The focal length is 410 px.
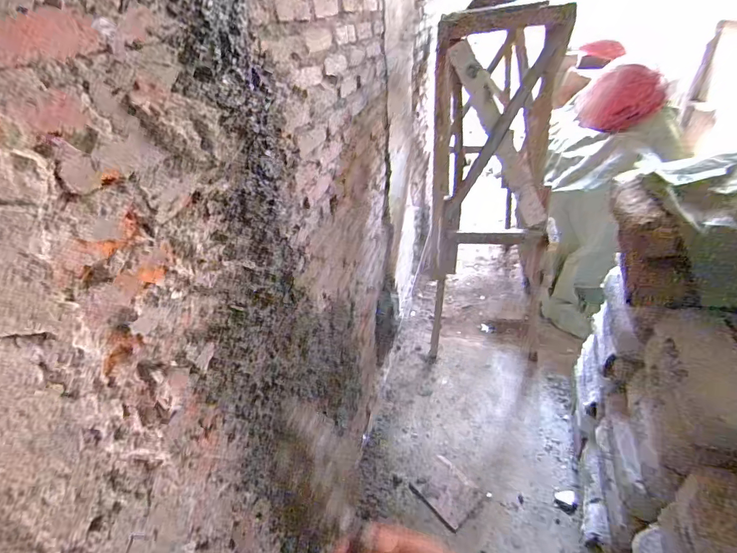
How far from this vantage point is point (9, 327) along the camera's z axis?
0.336m

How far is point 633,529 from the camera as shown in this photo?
1057 millimetres

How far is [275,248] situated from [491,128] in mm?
1170

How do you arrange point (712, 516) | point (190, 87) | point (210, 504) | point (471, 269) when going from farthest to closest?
1. point (471, 269)
2. point (712, 516)
3. point (210, 504)
4. point (190, 87)

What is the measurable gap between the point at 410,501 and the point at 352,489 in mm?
213

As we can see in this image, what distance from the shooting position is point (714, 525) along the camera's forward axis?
79.6 cm

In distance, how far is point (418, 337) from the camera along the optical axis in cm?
223.2

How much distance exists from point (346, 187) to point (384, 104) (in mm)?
477

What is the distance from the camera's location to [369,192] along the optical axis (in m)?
1.432

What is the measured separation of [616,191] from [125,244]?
1.352m

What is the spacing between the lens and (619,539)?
3.628 ft

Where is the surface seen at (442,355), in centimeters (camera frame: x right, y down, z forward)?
(37.6, 40.4, 208.7)

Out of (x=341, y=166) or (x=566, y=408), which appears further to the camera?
(x=566, y=408)

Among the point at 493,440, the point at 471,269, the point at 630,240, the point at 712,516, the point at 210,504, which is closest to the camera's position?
the point at 210,504

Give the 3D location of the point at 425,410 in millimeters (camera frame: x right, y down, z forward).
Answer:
(249, 592, 1812)

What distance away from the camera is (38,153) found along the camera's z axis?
352mm

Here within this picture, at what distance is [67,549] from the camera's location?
0.414 meters

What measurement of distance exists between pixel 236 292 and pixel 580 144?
223.5 cm

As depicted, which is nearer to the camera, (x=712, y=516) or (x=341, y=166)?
(x=712, y=516)

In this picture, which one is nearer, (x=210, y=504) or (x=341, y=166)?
(x=210, y=504)

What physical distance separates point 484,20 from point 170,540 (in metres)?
1.646

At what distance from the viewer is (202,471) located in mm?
652

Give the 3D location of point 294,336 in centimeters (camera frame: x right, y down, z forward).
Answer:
(-17.1, 13.7, 93.5)
